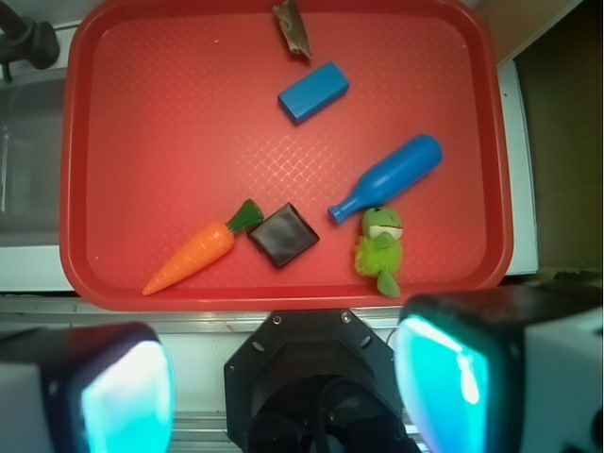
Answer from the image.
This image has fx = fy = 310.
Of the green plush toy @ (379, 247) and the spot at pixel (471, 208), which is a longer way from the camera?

spot at pixel (471, 208)

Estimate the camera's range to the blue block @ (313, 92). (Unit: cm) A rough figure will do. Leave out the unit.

28

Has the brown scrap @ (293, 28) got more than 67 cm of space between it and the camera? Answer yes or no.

No.

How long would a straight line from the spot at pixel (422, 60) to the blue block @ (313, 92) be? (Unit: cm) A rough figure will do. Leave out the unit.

12

